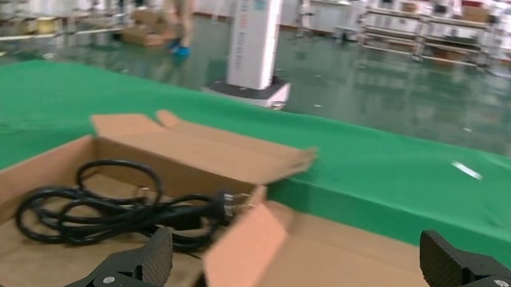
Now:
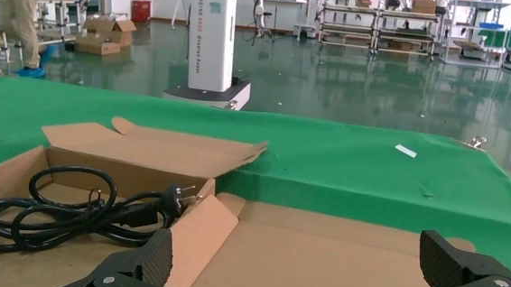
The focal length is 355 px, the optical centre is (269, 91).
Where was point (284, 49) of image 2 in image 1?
[324, 50]
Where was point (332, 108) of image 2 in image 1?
[370, 115]
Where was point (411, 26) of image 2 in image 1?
[459, 34]
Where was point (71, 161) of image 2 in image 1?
[117, 153]
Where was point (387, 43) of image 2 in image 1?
[432, 51]
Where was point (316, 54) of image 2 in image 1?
[356, 58]
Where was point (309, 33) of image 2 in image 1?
[350, 36]
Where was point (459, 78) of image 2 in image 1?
[509, 93]
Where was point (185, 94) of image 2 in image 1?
[223, 89]
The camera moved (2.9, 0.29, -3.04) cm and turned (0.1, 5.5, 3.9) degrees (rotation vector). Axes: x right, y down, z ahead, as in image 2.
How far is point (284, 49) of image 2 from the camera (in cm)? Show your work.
Same point in image 1: (324, 50)
Lens distortion: small
Without the rotation = (324, 50) rotated by (-0.1, -5.5, -3.9) degrees = (287, 49)
Disparity in x = 287 - 284 = 3 px, too small to triangulate
Estimated depth: about 570.2 cm
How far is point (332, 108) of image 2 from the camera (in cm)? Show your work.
Same point in image 1: (370, 115)
Lens distortion: small
Without the rotation = (370, 115) rotated by (-0.1, -5.5, -3.9) degrees = (335, 109)
Disparity in x = 335 - 332 = 3 px, too small to triangulate
Estimated depth: about 331.4 cm
